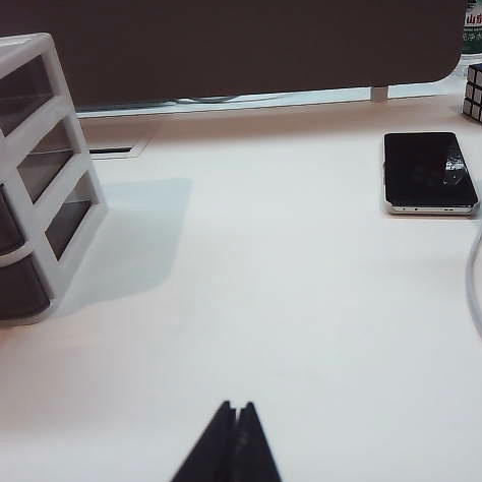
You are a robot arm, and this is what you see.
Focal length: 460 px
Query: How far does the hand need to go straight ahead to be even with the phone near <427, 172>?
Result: About 0.344 m.
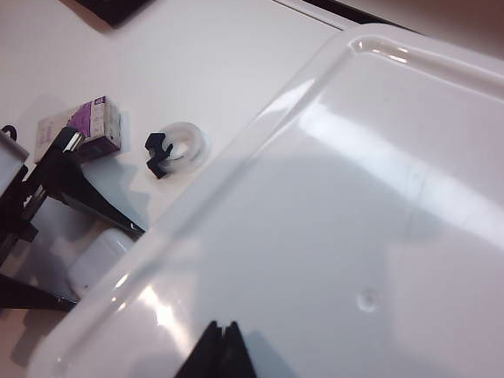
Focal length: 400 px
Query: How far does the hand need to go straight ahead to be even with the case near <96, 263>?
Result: About 0.166 m.
